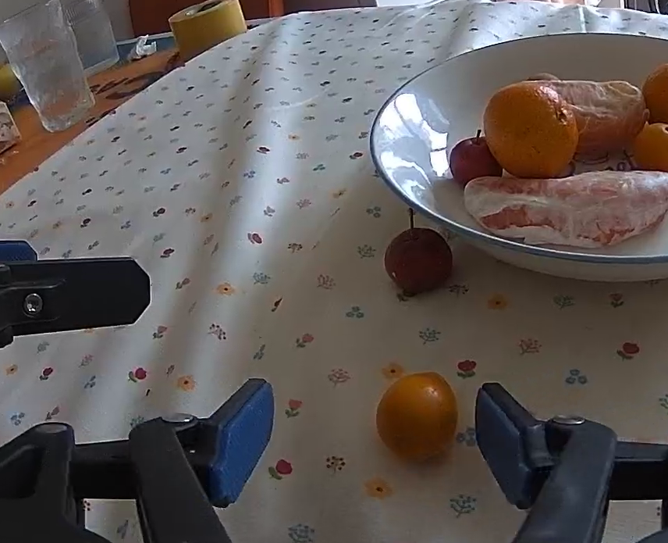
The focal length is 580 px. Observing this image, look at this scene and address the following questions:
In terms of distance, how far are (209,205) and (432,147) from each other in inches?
5.02

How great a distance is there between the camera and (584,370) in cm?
17.8

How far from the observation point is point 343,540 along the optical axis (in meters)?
0.155

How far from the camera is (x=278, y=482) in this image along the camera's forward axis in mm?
176

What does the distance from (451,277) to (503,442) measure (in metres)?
0.133

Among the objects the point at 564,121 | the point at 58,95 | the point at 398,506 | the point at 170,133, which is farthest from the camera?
the point at 58,95

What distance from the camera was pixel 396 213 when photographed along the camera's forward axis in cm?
26.3

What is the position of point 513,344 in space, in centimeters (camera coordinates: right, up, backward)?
(6.2, -2.5, -19.5)

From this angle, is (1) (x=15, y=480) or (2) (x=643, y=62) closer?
(1) (x=15, y=480)

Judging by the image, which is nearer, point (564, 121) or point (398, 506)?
point (398, 506)

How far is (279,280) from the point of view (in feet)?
0.832

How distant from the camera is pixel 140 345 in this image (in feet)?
0.797

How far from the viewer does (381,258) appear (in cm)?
24.7

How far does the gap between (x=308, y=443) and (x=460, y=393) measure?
0.052 meters

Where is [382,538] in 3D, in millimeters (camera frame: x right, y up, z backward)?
(13, -75, -152)

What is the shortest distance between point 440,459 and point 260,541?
0.197ft

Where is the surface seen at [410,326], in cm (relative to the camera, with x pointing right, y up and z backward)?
(2.8, -2.0, -21.5)

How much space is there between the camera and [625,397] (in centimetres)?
16.5

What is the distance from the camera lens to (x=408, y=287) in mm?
223

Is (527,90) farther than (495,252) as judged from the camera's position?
Yes

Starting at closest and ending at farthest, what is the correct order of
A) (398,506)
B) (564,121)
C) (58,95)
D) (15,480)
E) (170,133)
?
(15,480) < (398,506) < (564,121) < (170,133) < (58,95)

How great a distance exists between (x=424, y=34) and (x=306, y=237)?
0.286 metres

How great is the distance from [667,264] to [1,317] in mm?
184
